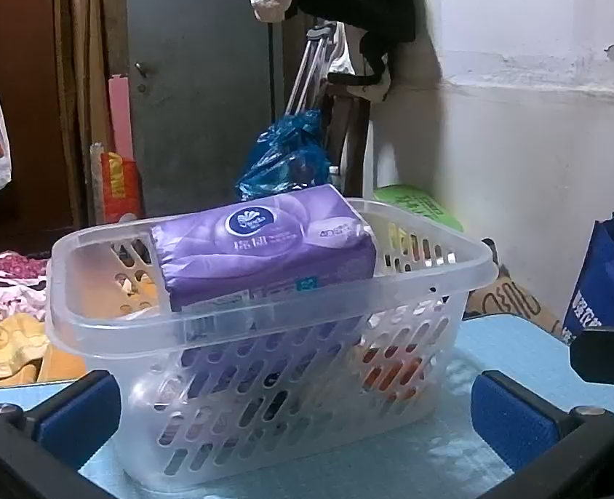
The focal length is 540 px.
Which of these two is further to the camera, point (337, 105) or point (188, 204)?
point (188, 204)

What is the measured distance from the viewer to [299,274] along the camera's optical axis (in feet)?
0.953

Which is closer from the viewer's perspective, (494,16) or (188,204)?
(494,16)

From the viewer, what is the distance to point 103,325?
253mm

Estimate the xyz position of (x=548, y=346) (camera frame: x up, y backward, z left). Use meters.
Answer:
(-0.095, -0.492, -0.238)

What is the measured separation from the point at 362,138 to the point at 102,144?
1438 millimetres

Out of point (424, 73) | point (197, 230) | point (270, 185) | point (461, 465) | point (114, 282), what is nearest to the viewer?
point (197, 230)

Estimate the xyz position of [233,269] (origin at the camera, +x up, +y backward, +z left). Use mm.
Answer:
(-10, -278, 38)

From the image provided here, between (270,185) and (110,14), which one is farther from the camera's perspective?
(110,14)

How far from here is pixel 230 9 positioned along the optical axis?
2.601m

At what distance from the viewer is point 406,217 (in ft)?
1.503

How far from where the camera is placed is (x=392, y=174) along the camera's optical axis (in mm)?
1692

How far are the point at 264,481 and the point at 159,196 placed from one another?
8.406 feet

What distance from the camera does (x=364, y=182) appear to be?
187.0 centimetres

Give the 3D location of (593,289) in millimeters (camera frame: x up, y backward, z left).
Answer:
(-64, -786, -462)

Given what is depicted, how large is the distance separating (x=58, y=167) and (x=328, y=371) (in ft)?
7.492

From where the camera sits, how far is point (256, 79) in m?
2.774

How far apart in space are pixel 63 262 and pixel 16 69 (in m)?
2.204

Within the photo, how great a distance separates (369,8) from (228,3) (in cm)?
152.2

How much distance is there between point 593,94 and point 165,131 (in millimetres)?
2200

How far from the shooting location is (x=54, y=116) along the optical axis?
7.174 feet

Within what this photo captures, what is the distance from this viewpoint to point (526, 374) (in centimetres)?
44.5

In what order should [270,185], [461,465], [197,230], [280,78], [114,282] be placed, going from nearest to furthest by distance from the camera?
1. [197,230]
2. [461,465]
3. [114,282]
4. [270,185]
5. [280,78]
